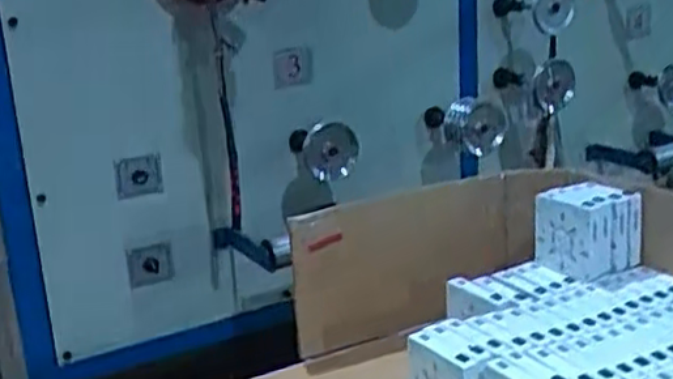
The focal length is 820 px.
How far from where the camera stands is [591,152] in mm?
1933

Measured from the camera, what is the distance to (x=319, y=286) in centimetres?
105.2

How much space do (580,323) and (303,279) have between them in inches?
13.90

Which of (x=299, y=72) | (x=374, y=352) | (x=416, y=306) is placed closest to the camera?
(x=374, y=352)

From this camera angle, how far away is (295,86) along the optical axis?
166.4 cm

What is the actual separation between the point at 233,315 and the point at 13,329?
3.235ft

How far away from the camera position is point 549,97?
1752 mm

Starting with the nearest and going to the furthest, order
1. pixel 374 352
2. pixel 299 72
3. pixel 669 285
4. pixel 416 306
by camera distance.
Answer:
pixel 669 285 < pixel 374 352 < pixel 416 306 < pixel 299 72

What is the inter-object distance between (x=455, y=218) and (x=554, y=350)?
26.9 cm

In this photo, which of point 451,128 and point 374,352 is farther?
point 451,128

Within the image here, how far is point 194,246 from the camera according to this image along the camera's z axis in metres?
1.56

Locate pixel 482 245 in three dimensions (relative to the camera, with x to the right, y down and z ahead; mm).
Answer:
(189, 72, 1063)

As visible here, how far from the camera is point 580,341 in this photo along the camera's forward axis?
790mm

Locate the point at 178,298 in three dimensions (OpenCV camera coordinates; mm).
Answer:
(-316, 218, 1647)

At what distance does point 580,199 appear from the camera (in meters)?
0.94

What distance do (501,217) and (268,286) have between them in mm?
664

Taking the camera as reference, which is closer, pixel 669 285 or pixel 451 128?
pixel 669 285

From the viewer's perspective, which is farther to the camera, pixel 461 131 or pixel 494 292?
pixel 461 131

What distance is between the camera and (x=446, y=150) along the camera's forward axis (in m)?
1.68

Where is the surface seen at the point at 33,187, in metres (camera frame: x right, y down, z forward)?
(-0.801, -0.005, 2.181)

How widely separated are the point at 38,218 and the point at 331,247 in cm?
148.4

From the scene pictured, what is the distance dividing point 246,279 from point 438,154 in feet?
1.59

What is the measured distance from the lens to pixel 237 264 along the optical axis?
1.59 metres
